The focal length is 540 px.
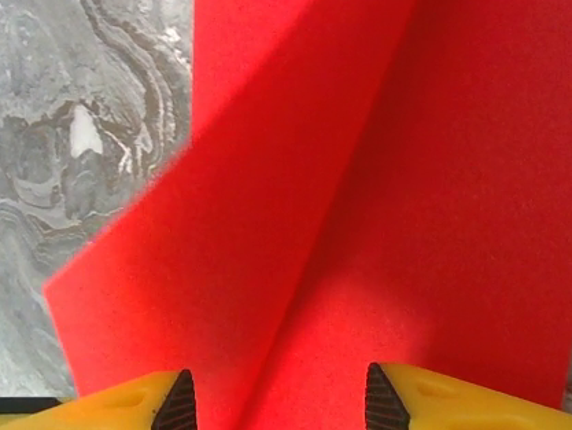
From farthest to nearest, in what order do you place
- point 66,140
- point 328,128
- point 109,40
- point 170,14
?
point 66,140, point 109,40, point 170,14, point 328,128

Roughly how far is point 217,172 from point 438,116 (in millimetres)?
60

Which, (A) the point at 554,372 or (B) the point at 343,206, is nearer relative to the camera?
(A) the point at 554,372

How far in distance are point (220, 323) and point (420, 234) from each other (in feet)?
0.214

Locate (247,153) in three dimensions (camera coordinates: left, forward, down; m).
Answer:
(0.009, 0.124, -0.014)

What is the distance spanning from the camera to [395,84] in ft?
0.313

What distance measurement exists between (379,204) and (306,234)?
2.0 centimetres

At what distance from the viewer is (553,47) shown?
7.9cm

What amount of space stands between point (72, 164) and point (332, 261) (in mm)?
118

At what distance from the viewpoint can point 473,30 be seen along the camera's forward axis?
0.085m

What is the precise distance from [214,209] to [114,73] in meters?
0.060

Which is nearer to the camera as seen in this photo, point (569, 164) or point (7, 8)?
point (569, 164)

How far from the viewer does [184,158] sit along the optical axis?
0.140 meters

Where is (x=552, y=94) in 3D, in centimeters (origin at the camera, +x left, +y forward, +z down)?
(-4.0, 8.0, -1.8)

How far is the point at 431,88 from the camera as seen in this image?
0.091 m

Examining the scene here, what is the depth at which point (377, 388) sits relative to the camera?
91mm

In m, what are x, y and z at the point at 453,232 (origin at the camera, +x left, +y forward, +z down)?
(-0.029, 0.092, 0.003)

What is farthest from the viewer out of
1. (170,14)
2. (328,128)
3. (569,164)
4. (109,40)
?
(109,40)

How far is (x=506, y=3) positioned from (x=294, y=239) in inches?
2.41

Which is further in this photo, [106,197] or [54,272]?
[54,272]

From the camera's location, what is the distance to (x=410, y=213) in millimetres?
97

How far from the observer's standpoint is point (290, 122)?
11.4 cm

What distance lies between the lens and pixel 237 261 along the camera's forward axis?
13.2cm
